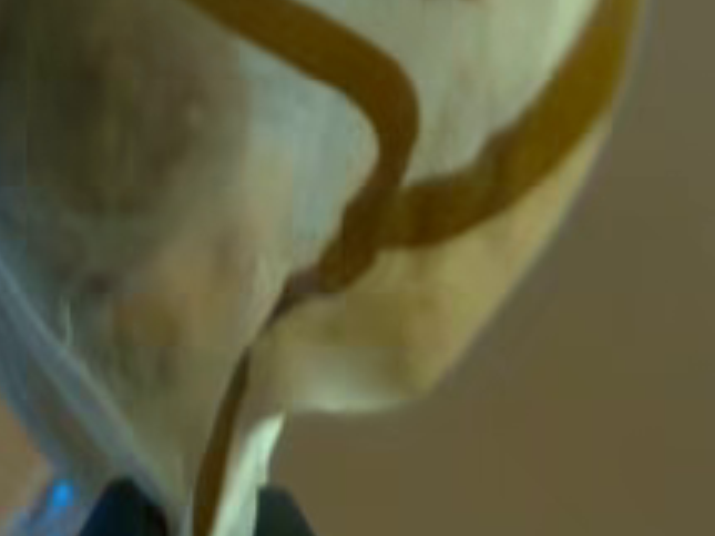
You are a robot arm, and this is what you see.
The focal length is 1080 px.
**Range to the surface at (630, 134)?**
About 0.333 m from the camera.

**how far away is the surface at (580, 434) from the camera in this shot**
It's 0.421 m away.

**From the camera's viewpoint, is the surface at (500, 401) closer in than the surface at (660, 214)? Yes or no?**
No.

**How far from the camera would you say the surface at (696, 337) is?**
About 0.384 m.

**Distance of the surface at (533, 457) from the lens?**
0.433 m, roughly.

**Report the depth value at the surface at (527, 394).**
Maybe 0.412 m.

